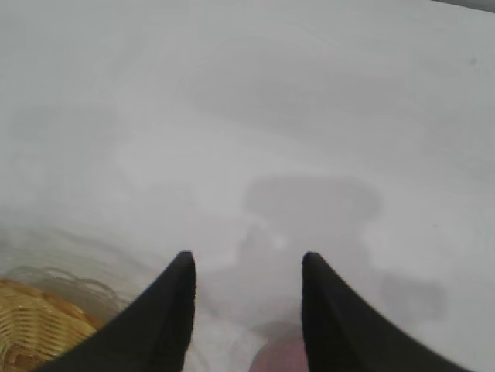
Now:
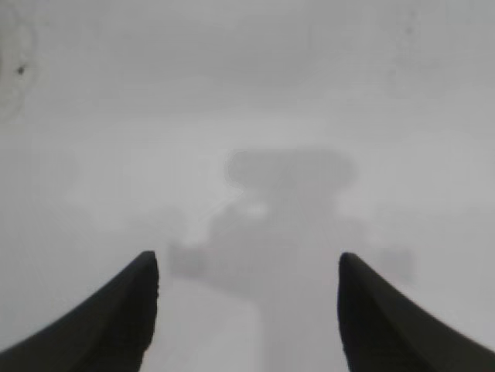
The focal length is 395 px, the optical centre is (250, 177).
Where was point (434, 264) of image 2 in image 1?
out of view
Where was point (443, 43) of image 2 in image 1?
out of view
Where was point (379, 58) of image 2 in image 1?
out of view
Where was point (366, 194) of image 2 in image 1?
out of view
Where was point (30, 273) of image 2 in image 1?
out of view
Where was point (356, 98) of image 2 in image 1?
out of view
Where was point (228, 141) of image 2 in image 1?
out of view
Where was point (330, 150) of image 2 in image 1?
out of view
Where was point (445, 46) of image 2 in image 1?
out of view
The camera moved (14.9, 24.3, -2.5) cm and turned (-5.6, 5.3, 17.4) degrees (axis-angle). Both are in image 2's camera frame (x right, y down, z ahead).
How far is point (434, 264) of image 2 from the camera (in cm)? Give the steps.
Same point in image 1: out of view, so can't triangulate
Depth ≈ 26.3 cm
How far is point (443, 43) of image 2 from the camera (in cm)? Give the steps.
Same point in image 1: out of view, so can't triangulate
Depth ≈ 26.9 cm
